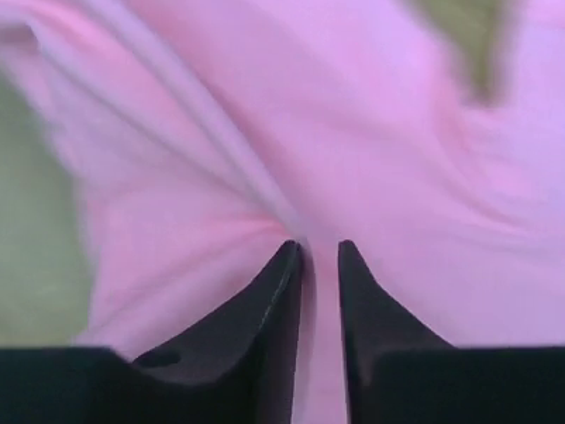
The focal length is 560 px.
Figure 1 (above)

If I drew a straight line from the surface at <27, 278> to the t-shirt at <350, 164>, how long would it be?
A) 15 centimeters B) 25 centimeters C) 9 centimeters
A
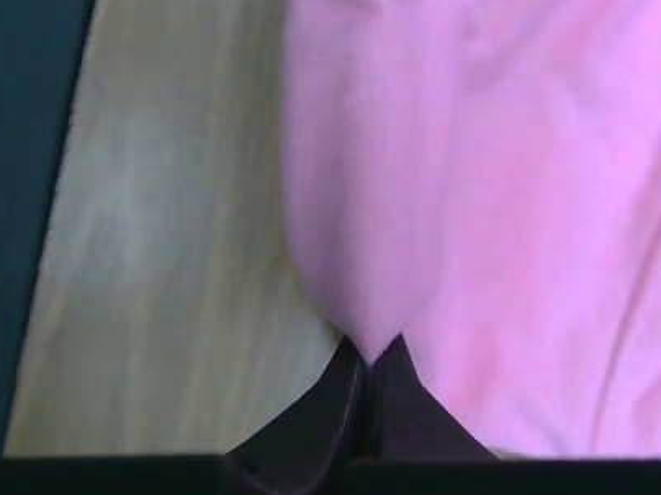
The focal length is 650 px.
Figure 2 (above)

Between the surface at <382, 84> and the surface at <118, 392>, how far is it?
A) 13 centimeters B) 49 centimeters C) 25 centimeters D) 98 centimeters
A
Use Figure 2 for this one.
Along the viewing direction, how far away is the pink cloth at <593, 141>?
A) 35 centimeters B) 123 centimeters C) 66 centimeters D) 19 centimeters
D
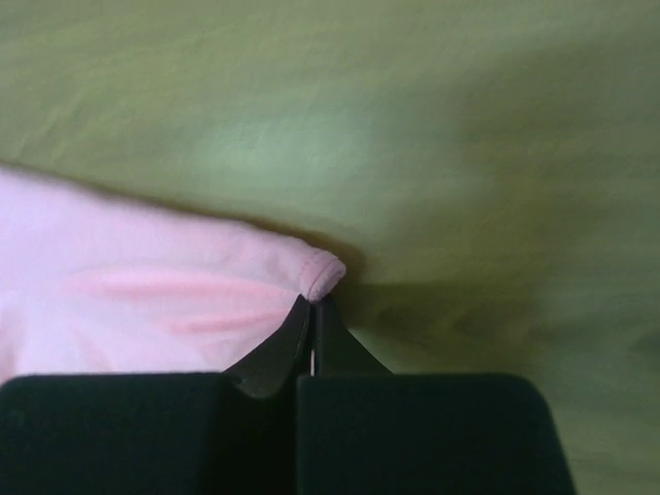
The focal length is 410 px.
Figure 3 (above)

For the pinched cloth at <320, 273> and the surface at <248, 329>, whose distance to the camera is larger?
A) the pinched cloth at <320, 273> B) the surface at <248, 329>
B
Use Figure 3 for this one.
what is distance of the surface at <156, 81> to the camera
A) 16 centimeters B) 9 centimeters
A
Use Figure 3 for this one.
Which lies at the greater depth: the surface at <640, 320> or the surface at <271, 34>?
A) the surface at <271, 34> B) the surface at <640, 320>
A
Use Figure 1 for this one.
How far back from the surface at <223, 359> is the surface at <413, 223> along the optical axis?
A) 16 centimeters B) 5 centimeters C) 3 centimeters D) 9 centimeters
A
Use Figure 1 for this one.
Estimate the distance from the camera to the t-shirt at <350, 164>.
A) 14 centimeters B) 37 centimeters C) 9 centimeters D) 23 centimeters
D
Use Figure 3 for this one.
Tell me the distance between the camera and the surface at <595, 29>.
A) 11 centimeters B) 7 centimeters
A
